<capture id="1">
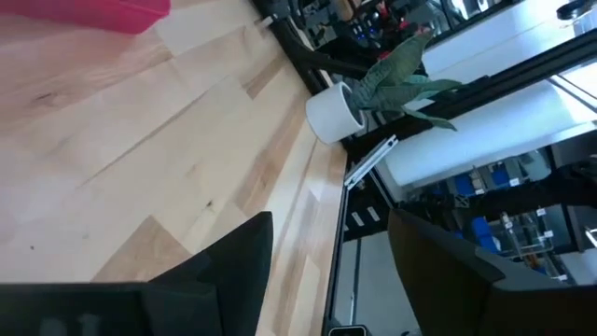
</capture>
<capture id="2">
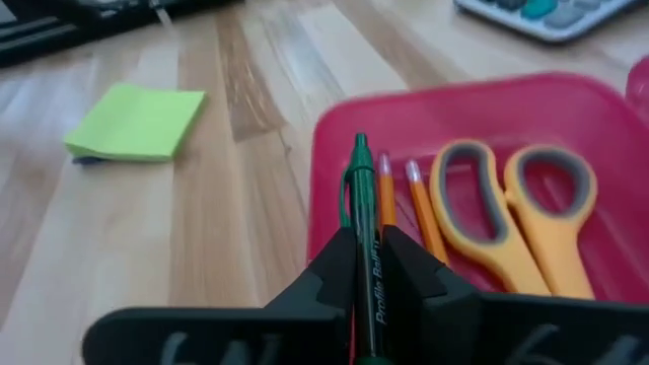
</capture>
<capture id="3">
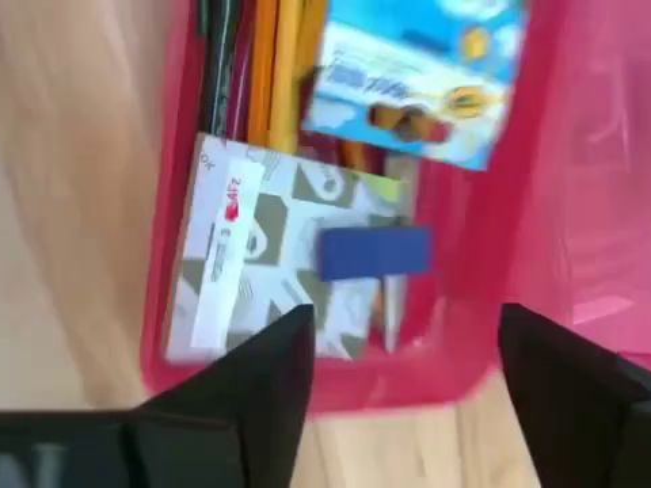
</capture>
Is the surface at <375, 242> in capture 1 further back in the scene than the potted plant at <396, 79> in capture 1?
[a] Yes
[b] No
[a] Yes
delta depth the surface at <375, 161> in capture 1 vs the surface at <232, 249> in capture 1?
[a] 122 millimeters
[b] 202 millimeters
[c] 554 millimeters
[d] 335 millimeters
[c] 554 millimeters
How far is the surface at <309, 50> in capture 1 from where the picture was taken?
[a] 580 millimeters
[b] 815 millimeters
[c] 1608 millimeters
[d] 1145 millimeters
[a] 580 millimeters
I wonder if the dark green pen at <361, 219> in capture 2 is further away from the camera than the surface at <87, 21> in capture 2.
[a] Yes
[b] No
[b] No
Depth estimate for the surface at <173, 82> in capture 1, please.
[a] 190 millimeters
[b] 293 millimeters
[b] 293 millimeters
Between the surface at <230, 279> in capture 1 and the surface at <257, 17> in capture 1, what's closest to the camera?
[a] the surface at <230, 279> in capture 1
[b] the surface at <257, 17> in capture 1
[a] the surface at <230, 279> in capture 1
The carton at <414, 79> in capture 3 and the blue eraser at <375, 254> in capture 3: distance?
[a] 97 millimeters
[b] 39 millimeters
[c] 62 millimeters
[c] 62 millimeters
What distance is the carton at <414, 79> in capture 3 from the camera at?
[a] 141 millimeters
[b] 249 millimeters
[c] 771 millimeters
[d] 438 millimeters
[a] 141 millimeters
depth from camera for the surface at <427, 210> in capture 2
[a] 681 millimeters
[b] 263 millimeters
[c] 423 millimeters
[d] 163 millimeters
[d] 163 millimeters
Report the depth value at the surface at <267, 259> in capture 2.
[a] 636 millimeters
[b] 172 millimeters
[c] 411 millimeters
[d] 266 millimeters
[b] 172 millimeters
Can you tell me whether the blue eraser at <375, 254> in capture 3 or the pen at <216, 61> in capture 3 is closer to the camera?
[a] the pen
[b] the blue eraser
[a] the pen
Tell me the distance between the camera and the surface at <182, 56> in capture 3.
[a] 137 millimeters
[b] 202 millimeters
[a] 137 millimeters
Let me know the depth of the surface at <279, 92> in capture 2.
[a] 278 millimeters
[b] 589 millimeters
[a] 278 millimeters
